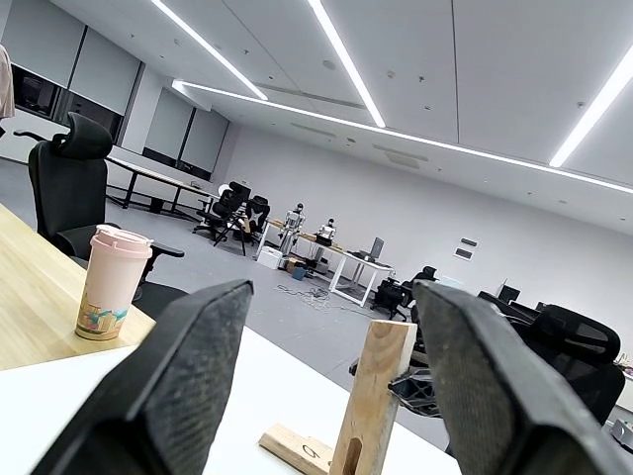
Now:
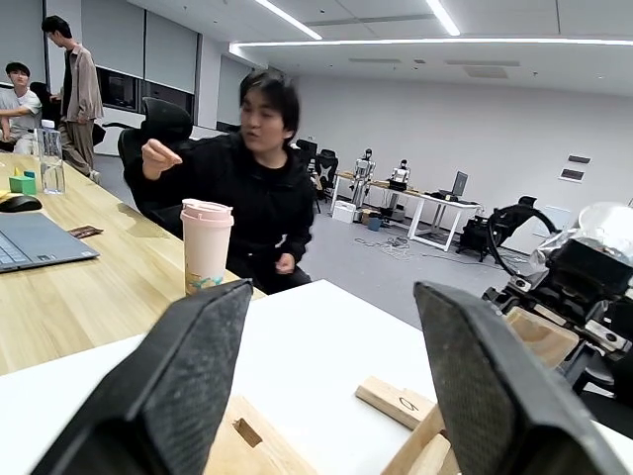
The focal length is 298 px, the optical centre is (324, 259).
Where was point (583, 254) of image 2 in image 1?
hidden
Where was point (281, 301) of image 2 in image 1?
hidden
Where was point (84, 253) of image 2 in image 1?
out of view
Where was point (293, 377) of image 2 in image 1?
hidden
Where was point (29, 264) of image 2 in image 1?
out of view
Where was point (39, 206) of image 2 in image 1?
out of view
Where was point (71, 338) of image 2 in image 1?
out of view
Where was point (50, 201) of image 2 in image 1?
out of view
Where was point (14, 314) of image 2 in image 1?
out of view
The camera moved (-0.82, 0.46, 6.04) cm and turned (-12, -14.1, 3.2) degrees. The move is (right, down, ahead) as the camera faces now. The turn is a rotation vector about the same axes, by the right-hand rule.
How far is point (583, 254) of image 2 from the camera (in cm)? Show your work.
Same point in image 1: hidden, so can't triangulate
Depth: about 22.4 cm
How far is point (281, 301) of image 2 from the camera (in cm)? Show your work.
Same point in image 1: hidden, so can't triangulate
Depth: about 55.3 cm
